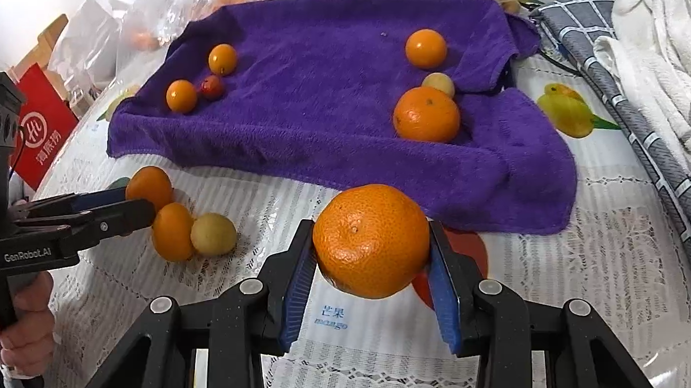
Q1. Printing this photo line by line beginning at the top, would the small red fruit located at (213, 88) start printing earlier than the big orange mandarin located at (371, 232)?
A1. Yes.

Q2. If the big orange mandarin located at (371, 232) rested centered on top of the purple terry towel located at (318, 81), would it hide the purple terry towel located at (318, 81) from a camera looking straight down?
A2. No.

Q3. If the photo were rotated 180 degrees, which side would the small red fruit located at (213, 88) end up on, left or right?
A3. Right.

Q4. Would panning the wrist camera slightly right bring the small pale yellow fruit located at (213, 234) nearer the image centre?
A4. No.

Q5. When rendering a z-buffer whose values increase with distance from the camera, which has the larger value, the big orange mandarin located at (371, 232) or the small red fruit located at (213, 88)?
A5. The small red fruit.

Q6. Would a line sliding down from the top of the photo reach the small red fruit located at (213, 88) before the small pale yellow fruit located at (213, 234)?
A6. Yes.

